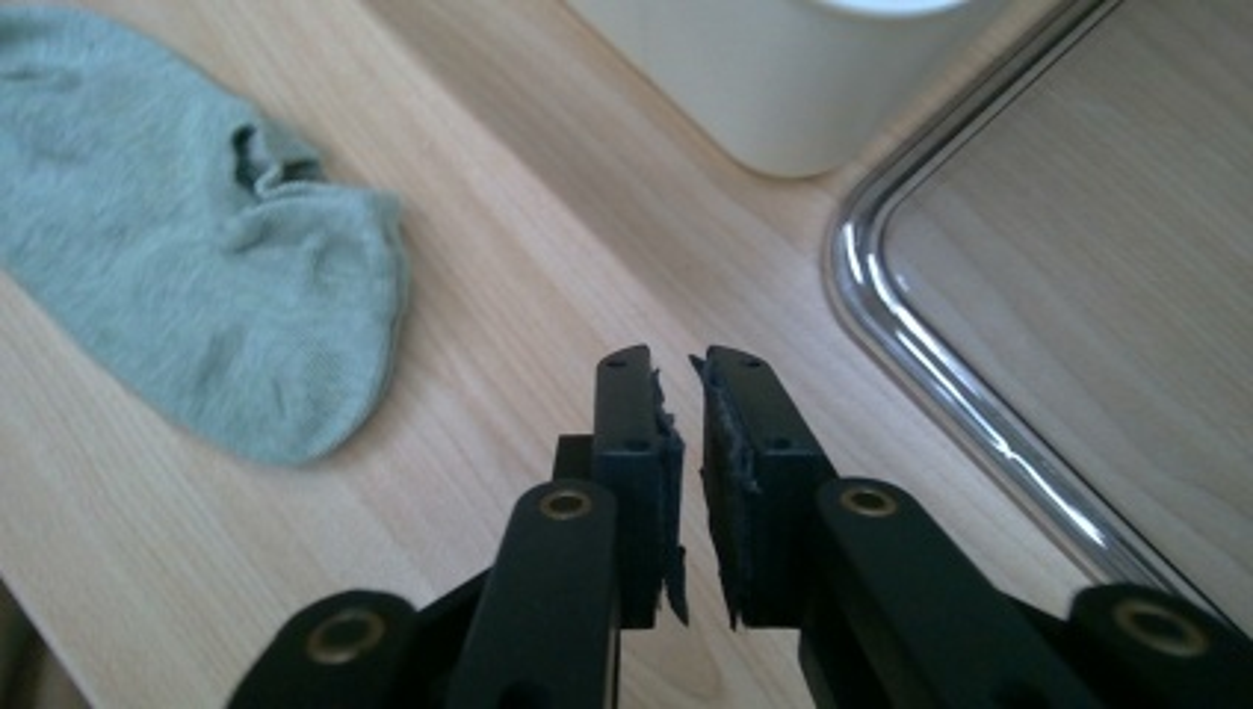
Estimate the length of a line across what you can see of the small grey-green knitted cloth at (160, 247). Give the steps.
Actual size ≈ 8.1 cm
Endpoints: (92, 353), (252, 108)
Apparent size = √((252 − 92)² + (353 − 108)²) = 293 px
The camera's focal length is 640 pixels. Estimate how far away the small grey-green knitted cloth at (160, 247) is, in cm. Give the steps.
Distance = focal length × actual size ÷ apparent size = 640 × 8.1 ÷ 293 = 17.7 cm
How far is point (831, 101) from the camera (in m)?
0.135
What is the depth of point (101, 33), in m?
0.186
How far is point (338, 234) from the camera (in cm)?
17.4
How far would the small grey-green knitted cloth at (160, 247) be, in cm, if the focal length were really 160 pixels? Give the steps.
Distance = focal length × actual size ÷ apparent size = 160 × 8.1 ÷ 293 = 4.4 cm
